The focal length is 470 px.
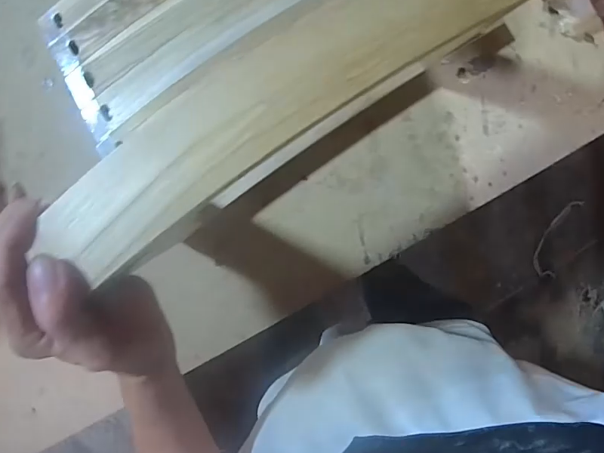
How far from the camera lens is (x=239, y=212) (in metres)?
0.517

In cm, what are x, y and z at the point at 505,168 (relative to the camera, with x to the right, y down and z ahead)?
(24.9, -7.4, 53.3)

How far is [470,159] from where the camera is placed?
530 mm

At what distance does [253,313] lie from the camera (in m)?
0.527

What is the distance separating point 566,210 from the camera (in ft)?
4.256

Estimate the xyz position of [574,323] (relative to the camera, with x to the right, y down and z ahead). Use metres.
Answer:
(0.946, 0.348, 1.409)

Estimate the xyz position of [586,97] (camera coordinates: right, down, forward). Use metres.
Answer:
(0.382, -0.182, 0.532)

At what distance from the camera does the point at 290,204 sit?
523 mm

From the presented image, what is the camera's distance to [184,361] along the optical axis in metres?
0.529

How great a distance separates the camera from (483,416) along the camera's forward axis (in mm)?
251

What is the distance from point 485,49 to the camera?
1.715 ft

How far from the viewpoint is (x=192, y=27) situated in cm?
45.2
